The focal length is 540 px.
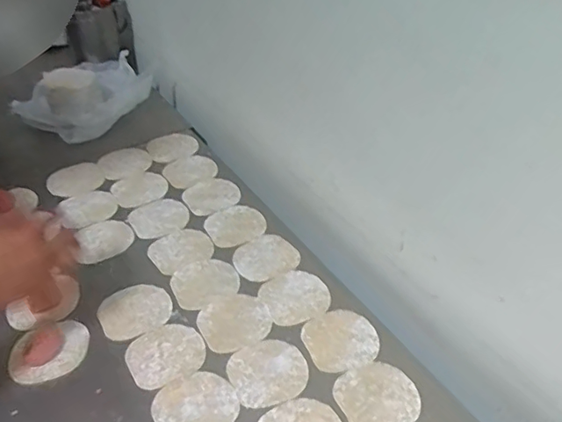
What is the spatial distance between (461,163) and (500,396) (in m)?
0.24

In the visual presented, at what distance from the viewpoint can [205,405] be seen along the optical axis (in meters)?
0.56

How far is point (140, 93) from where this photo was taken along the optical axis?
1.01 metres

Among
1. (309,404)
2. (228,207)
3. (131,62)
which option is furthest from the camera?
(131,62)

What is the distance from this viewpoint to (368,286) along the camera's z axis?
64.7cm

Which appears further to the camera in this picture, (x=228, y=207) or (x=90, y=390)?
(x=228, y=207)

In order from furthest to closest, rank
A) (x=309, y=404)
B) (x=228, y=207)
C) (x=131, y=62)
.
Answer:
(x=131, y=62) → (x=228, y=207) → (x=309, y=404)

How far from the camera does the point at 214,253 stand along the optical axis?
73.5 centimetres

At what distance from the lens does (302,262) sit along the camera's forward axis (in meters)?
0.71

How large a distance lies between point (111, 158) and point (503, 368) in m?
0.65

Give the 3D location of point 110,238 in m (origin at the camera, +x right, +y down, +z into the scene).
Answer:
(-0.242, 0.039, 0.760)

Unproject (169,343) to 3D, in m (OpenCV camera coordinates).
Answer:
(-0.130, 0.153, 0.624)

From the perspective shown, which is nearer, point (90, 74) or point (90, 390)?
point (90, 390)

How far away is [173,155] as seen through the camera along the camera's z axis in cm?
90.0

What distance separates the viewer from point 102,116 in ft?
3.18

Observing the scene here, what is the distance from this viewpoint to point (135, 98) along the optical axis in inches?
39.65

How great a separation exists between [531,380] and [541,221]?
0.495 feet

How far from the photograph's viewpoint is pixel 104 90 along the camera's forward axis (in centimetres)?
94.3

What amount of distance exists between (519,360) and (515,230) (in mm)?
124

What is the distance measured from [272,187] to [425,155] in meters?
0.24

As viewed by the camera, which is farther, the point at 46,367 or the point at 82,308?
the point at 82,308

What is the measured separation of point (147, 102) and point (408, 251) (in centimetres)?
62.3

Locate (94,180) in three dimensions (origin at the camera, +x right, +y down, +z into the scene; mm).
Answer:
(-291, -47, 838)
